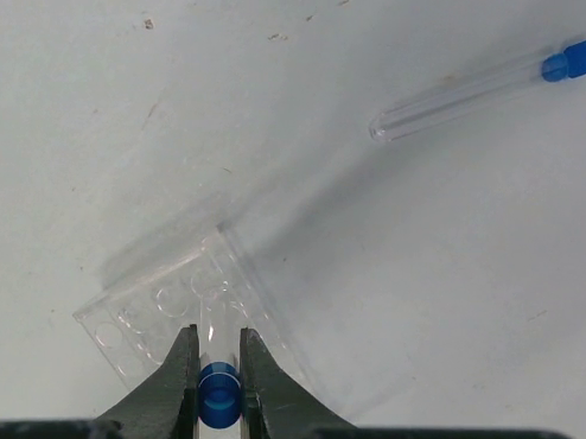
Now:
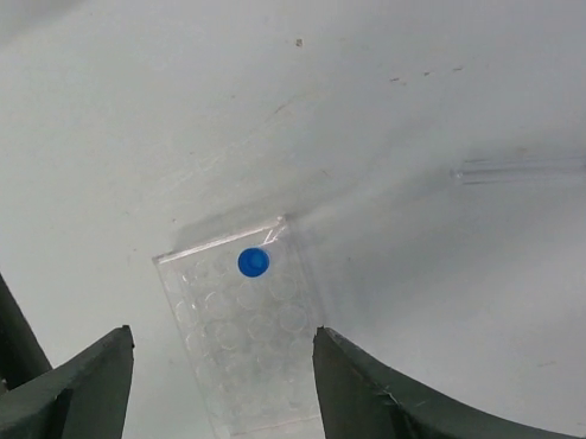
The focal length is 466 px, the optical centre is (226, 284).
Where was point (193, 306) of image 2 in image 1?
[135, 353]
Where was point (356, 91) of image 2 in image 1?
[233, 64]
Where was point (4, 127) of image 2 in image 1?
out of view
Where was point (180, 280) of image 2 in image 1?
[111, 330]
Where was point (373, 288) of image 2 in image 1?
[321, 285]
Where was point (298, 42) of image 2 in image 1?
[147, 23]
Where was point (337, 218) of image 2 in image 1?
[258, 218]
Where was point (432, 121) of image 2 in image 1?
[332, 74]
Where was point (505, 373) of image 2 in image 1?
[494, 337]
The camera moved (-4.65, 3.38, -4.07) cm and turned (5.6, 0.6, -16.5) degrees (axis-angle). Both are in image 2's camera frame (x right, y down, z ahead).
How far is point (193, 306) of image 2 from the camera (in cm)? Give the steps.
Match in image 1: (135, 353)
Lens distortion: small
Without the rotation = (135, 353) rotated by (-5.6, -0.6, 16.5) degrees = (106, 370)
Parallax in x = 106 - 193 = -87 px
Pixels from centre = 106 - 226 = -120 px
Depth = (focal length * move right - pixels from centre * move ahead) / parallax = (466 * (-4.65) - (-120) * (-4.07)) / (-87) = (-2166.9 - 488.4) / (-87) = -2655.3 / (-87) = 30.5 cm
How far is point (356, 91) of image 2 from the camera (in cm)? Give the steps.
Match in image 1: (233, 64)
Lens distortion: small
Without the rotation = (233, 64) rotated by (-5.6, -0.6, 16.5) degrees = (281, 127)
Parallax in x = 281 - 356 = -75 px
Pixels from centre = 281 - 226 = 55 px
Depth = (focal length * move right - pixels from centre * move ahead) / parallax = (466 * (-4.65) - 55 * (-4.07)) / (-75) = (-2166.9 - (-223.85)) / (-75) = -1943.05 / (-75) = 25.9 cm
